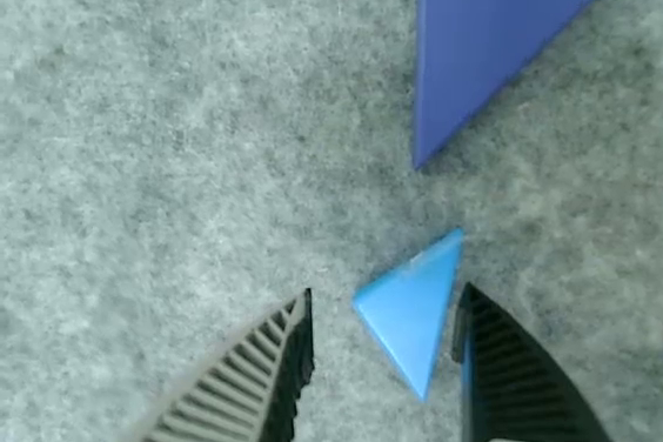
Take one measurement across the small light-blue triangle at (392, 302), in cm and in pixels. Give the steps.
Actual size ≈ 2.4 cm
Edge pixels: (356, 293), (444, 315)
Size in the image = √((444 - 356)² + (315 - 293)²) = 91 px
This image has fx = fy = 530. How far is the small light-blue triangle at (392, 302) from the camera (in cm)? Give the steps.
Depth = focal length × actual size / size in the image = 530 × 2.4 / 91 = 14.0 cm
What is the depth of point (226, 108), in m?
0.14
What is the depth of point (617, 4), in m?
0.13
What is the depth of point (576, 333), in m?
0.15
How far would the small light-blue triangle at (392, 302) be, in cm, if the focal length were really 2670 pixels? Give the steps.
Depth = focal length × actual size / size in the image = 2670 × 2.4 / 91 = 70.4 cm
